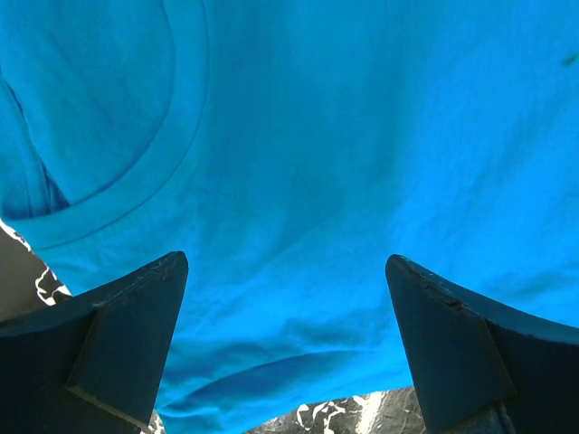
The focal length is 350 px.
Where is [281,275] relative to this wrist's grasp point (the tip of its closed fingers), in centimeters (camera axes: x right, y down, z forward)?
(-0.3, 1.0, 4.0)

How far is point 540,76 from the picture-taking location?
155 mm

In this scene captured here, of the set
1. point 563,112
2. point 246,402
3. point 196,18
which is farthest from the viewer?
point 246,402

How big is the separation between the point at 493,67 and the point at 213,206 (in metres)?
0.141

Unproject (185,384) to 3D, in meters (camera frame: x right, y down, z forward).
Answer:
(-0.059, 0.093, 0.197)

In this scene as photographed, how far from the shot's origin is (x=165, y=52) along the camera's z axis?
145 mm

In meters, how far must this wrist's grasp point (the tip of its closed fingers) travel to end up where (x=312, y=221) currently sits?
0.036

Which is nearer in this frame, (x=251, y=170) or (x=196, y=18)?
(x=196, y=18)

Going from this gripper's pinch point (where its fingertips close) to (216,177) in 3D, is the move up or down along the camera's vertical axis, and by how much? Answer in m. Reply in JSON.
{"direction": "up", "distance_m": 0.039}

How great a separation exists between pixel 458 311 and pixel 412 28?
11.7 centimetres

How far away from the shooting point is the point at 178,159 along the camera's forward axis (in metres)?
0.162

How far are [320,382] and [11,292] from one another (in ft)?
0.586

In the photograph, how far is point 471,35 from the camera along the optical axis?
147 millimetres

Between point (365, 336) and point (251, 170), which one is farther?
point (365, 336)

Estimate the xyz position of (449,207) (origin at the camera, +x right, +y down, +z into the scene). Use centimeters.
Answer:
(8.0, -0.7, 17.8)

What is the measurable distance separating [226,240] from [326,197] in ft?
0.179

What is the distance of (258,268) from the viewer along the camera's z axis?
0.614 feet

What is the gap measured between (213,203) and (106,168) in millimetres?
51

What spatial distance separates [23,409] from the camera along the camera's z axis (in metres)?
0.064

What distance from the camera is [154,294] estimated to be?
0.384ft

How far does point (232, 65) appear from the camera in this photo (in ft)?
0.484

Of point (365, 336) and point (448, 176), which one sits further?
point (365, 336)

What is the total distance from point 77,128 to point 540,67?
20.6 cm

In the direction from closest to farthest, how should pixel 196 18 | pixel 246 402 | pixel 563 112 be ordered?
pixel 196 18 < pixel 563 112 < pixel 246 402

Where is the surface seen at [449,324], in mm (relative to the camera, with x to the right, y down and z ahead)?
(43, 28, 95)

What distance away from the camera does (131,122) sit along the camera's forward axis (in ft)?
0.509

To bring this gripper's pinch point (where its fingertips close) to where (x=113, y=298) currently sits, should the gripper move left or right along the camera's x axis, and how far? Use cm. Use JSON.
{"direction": "left", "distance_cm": 4.6}
